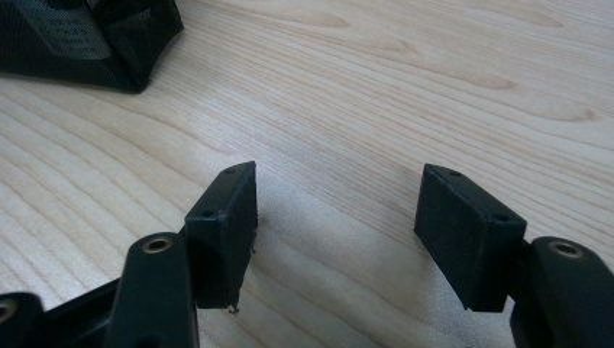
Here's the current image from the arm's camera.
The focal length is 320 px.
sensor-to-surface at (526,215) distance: 11 cm.
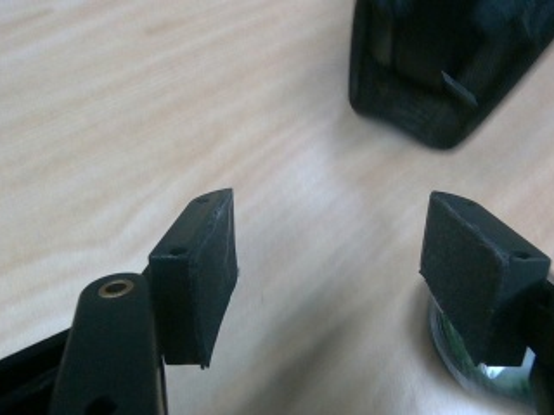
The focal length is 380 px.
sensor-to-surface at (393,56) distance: 14 cm.
